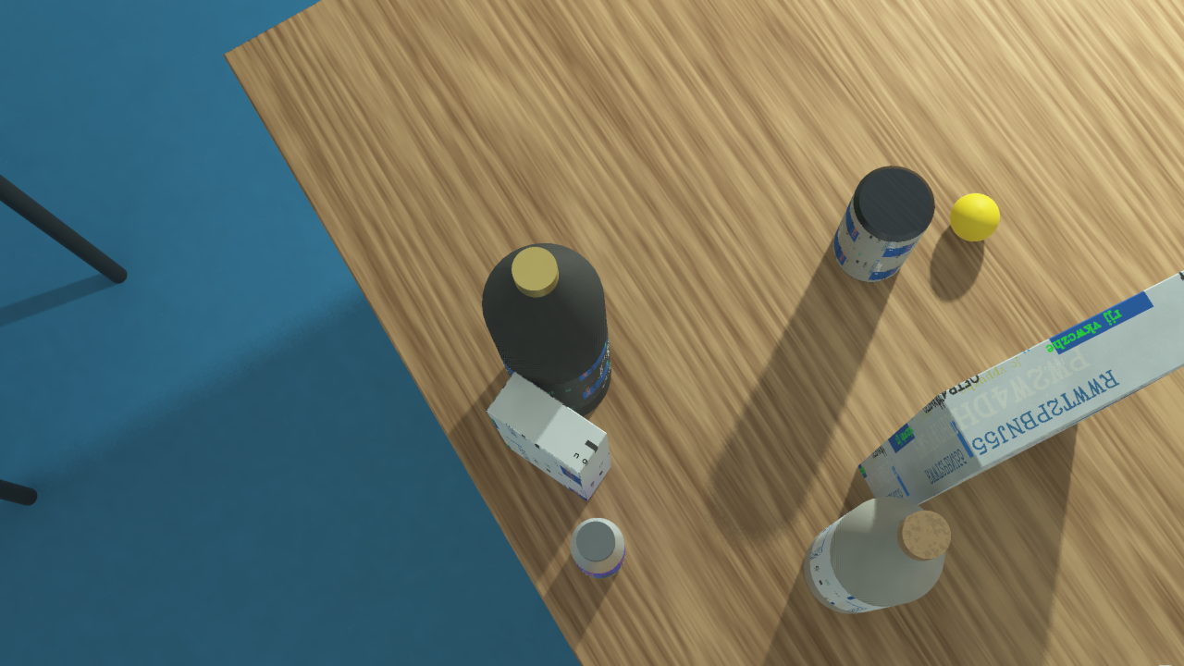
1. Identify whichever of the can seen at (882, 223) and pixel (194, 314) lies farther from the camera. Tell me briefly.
Farther: pixel (194, 314)
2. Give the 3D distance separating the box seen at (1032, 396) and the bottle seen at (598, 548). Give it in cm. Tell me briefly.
About 34.6 cm apart.
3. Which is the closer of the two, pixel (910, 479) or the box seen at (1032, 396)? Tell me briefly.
The box seen at (1032, 396) is in front.
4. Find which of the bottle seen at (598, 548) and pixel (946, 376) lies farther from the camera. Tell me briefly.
Pixel (946, 376) is more distant.
